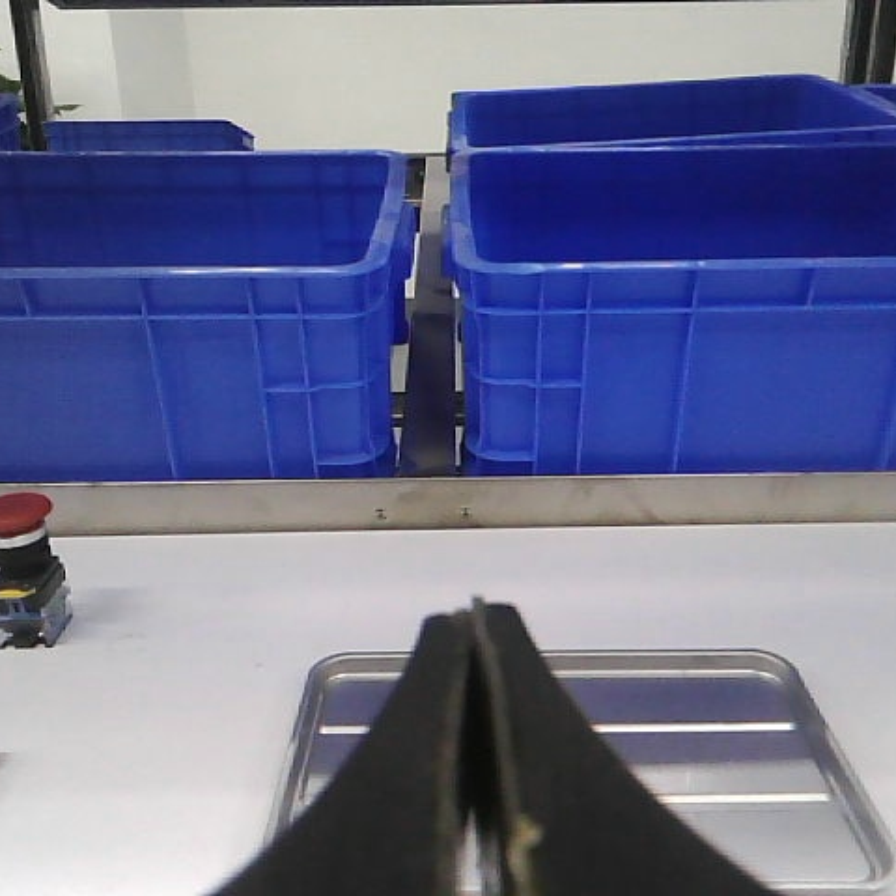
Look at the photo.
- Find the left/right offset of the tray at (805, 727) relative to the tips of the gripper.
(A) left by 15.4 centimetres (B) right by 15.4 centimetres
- B
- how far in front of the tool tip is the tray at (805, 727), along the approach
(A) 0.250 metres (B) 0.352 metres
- A
